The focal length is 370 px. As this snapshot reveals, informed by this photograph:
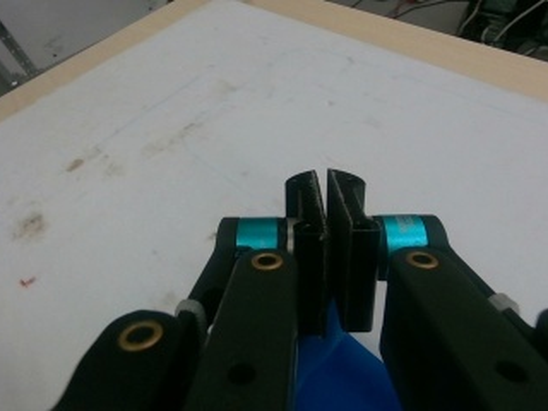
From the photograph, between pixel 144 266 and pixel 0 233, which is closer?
pixel 144 266

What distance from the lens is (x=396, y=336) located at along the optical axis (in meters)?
0.072

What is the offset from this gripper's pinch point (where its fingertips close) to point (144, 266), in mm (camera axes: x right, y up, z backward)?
(-99, -35, -142)

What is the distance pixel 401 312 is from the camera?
0.069m

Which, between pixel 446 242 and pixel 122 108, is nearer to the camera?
pixel 446 242

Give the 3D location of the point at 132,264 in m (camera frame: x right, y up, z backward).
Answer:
(-0.097, -0.041, -0.258)

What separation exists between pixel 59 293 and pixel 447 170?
0.919 ft

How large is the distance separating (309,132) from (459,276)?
0.250 m

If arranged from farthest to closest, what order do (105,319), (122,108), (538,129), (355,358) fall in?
(122,108), (538,129), (105,319), (355,358)

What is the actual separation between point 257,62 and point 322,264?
13.36 inches

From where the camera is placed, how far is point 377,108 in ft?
1.012

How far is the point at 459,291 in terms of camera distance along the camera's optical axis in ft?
0.205

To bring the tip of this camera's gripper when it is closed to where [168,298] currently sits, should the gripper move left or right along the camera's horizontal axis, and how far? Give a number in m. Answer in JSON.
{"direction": "left", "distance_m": 0.078}

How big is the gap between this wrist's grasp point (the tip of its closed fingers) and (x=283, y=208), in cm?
15.2

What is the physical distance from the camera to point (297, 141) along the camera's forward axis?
0.302 meters

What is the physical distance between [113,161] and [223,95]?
11.9 cm

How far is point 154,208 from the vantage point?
0.938 feet

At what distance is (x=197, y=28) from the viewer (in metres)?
0.458

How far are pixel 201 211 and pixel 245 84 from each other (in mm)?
154

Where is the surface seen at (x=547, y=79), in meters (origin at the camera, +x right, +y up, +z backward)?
(0.223, 0.103, -0.296)

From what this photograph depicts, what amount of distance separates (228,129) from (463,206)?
0.198 metres

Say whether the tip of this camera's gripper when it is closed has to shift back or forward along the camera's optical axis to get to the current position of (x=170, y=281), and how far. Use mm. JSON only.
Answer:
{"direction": "forward", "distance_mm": 131}

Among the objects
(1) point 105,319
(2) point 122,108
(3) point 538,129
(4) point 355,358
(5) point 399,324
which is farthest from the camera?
(2) point 122,108

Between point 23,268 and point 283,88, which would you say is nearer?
point 23,268

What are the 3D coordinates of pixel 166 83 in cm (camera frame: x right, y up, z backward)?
(-11.2, 12.8, -39.1)

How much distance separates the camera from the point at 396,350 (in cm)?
7.2

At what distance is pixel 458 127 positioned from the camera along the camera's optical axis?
0.279 meters
